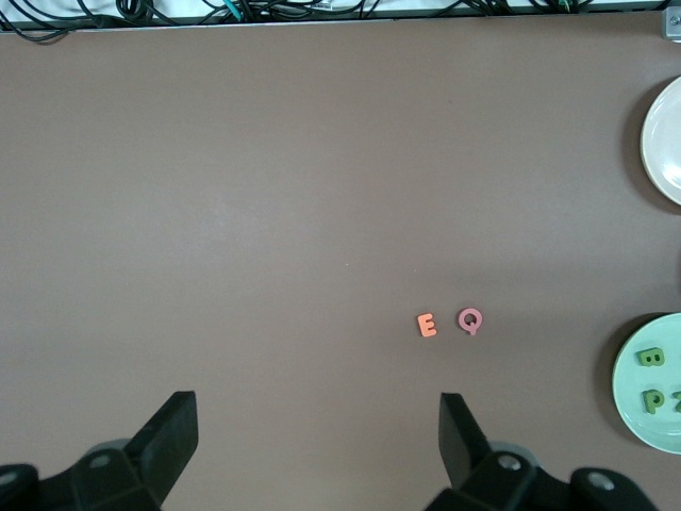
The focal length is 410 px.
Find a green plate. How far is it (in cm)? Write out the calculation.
Position in the image: (646, 373)
Endpoints: (646, 324), (646, 443)
Apparent span = 443 - 324 = 119 px
True span: about 17.0 cm
Distance from the camera = focal length * true span / apparent span = 410 * 17.0 / 119 = 58.6 cm
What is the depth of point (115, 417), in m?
0.62
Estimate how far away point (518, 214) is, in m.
0.59
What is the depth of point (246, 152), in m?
0.60
